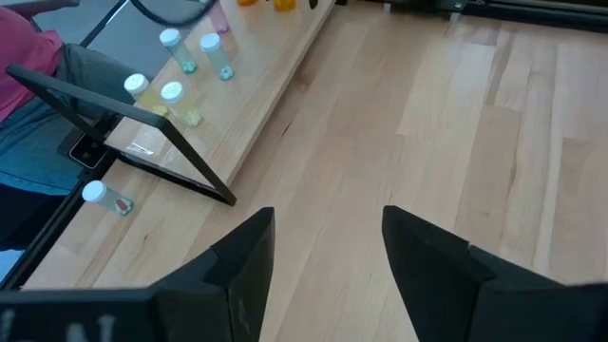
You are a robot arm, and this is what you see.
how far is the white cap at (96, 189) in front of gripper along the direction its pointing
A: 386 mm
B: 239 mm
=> B
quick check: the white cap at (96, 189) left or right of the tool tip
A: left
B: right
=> A
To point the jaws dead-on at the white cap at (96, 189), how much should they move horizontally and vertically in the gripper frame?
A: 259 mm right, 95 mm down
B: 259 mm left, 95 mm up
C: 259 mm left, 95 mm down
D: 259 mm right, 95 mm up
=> C
